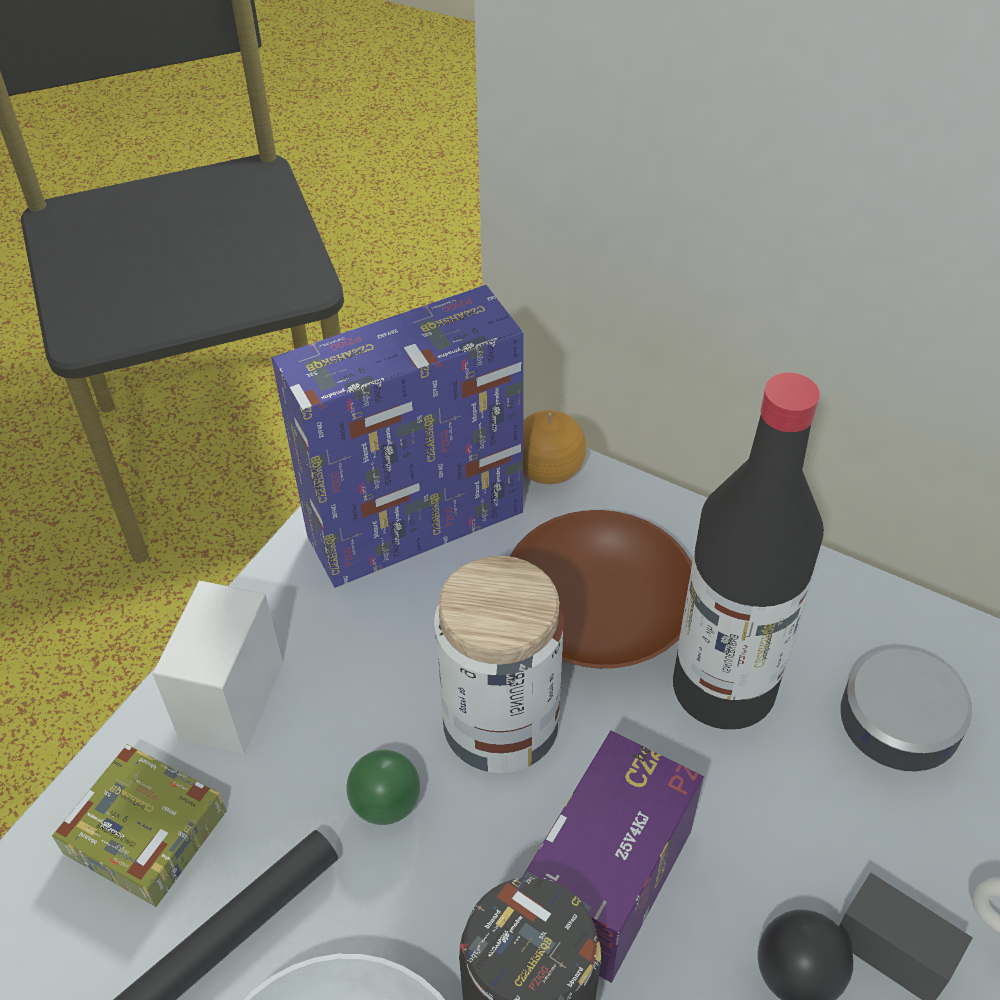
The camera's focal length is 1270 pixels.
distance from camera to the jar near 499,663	78.0 cm
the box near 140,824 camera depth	83.3 cm
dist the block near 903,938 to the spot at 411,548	45.3 cm
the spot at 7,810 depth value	185.6 cm
